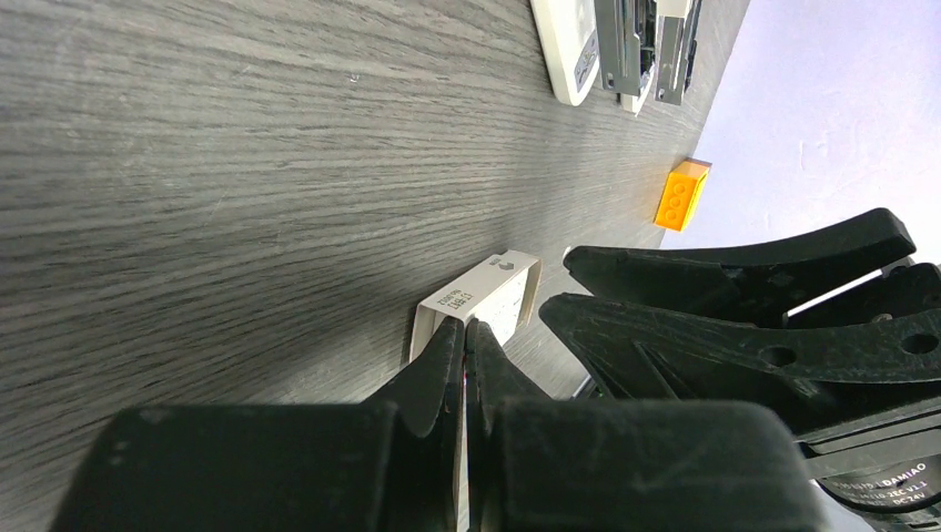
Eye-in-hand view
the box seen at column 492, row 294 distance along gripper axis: 0.01 meters
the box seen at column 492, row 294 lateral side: right
